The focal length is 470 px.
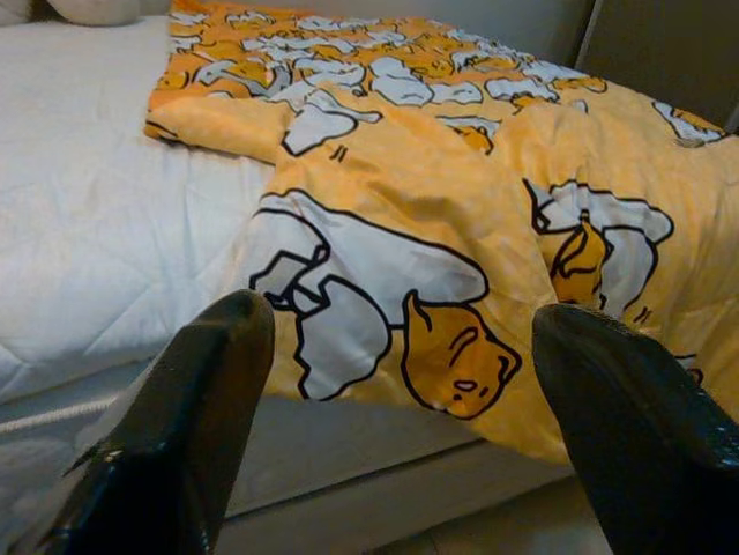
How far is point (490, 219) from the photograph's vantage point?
0.465 meters

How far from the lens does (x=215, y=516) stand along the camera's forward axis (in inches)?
2.81

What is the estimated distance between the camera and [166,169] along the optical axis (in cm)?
52.3

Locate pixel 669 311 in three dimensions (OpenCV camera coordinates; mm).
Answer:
(387, 44, 605)

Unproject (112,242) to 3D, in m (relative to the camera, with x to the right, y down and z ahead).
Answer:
(-0.233, -0.032, 0.426)

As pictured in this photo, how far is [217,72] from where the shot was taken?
0.778 meters

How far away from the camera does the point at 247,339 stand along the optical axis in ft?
0.278

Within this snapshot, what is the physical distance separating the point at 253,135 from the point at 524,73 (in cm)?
62.2

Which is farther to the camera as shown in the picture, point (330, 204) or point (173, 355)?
point (330, 204)

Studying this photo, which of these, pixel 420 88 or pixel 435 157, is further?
pixel 420 88

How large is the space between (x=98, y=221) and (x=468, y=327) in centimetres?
37.4

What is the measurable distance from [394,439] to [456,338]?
0.170m

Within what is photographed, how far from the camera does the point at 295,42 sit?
105.1cm

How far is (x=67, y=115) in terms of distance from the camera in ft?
2.114

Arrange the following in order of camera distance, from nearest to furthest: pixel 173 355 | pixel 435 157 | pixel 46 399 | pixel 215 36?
1. pixel 173 355
2. pixel 46 399
3. pixel 435 157
4. pixel 215 36

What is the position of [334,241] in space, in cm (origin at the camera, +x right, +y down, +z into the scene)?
(-3.2, -3.3, 43.0)

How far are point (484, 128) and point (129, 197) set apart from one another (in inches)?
17.90

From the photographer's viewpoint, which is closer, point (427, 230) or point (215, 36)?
point (427, 230)

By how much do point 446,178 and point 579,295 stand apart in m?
0.186

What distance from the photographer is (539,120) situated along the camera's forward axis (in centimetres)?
61.7

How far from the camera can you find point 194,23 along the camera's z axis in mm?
1164

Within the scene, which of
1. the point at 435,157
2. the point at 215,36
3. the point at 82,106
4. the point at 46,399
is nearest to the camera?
the point at 46,399

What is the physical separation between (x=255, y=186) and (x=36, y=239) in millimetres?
202
